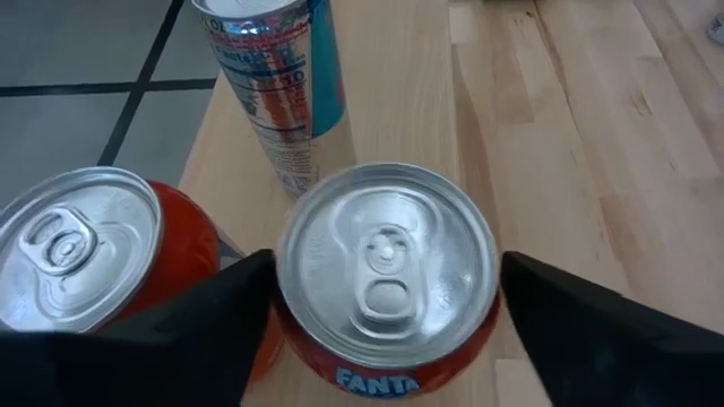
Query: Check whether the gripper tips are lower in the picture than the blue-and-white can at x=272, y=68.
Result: Yes.
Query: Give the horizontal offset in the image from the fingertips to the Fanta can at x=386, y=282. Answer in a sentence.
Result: To be in line with the Fanta can at x=386, y=282, the fingertips should slide 0.5 centimeters left.
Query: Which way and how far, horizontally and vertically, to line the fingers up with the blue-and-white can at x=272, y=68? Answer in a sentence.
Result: Getting the TCP in line with the blue-and-white can at x=272, y=68 takes 4.7 centimeters left and 5.8 centimeters up.
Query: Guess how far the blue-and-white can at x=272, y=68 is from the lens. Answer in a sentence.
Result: From where the picture was taken, the blue-and-white can at x=272, y=68 is about 14.5 centimeters away.
